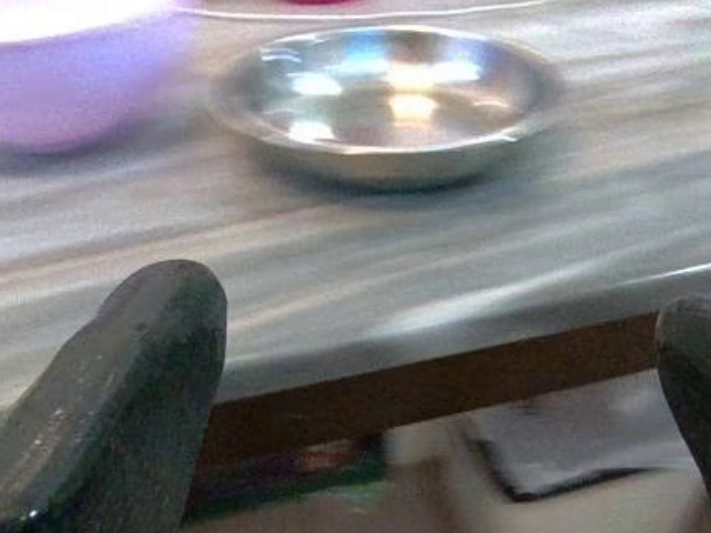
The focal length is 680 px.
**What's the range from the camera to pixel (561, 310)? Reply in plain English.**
Maybe 229 mm.

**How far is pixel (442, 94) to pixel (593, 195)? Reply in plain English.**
It comes to 105 mm.

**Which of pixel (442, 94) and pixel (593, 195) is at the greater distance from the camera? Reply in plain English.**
It's pixel (442, 94).

